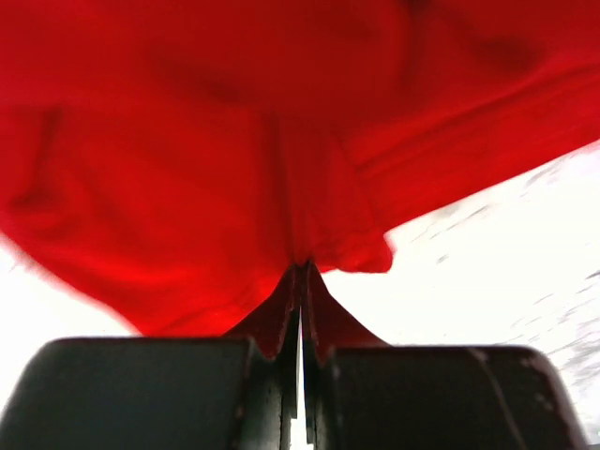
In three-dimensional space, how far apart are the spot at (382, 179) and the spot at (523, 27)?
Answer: 2.3 in.
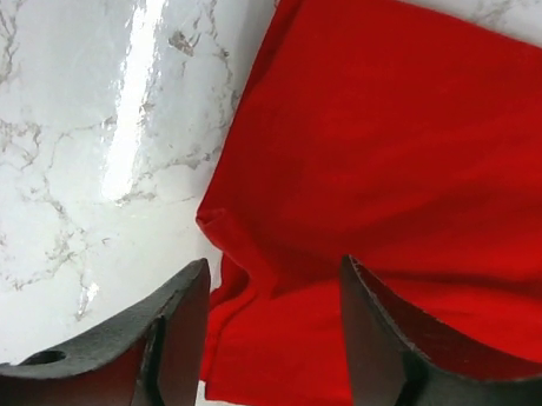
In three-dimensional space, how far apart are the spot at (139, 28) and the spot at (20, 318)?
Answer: 6.0 in.
